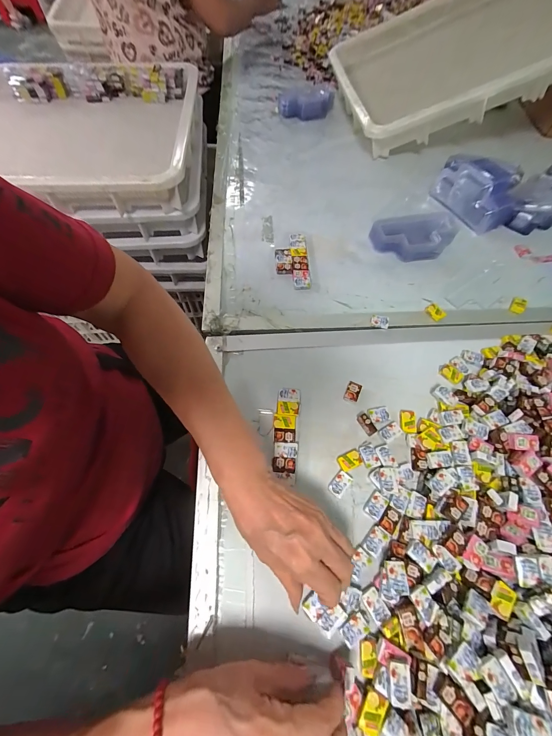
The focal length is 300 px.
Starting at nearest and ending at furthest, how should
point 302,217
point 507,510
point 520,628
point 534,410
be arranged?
point 520,628 → point 507,510 → point 534,410 → point 302,217

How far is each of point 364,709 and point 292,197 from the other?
701 millimetres

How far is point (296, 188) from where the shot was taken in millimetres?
598

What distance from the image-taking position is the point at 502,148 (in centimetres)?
70.9

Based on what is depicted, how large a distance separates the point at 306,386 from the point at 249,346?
0.096m

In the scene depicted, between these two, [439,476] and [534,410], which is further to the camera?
[534,410]

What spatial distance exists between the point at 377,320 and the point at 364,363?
0.237 ft

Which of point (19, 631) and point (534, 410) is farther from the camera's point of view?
point (19, 631)

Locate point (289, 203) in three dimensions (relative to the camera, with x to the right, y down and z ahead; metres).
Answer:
(0.026, -0.319, 0.573)

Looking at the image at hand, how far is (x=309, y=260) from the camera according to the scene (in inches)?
19.05

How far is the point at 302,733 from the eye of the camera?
0.633 ft

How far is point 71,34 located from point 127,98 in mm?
760

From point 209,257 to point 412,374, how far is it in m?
0.364

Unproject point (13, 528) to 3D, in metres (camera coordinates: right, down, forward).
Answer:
(-0.176, 0.108, 0.199)

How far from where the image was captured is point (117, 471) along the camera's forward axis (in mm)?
333

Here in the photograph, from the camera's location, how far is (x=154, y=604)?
40.1 cm

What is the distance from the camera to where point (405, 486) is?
1.062 ft

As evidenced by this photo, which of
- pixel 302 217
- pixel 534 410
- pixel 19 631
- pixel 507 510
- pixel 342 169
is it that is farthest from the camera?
pixel 19 631

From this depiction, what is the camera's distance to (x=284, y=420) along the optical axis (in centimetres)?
35.1

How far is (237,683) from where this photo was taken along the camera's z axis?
0.697 ft

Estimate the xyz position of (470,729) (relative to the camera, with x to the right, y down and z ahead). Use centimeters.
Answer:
(15.0, 27.7, 22.7)

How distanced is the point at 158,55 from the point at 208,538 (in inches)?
45.50

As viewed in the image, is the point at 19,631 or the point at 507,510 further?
the point at 19,631
